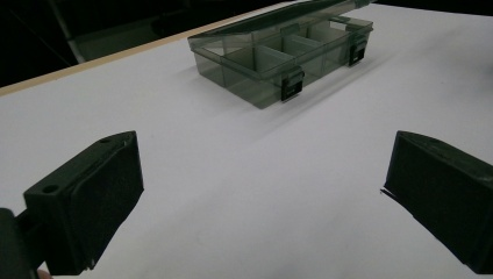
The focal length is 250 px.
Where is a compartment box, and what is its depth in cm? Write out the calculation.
Position in the image: (265, 55)
Opposite edges: (208, 78), (371, 27)
Span in the image = √((371 - 208)² + (78 - 27)²) = 171 px
Real span ≈ 21.3 cm
Distance = focal length × real span / span in the image = 250 × 21.3 / 171 = 31.1 cm
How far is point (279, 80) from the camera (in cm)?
25.0
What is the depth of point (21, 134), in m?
0.261
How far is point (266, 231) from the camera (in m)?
0.157
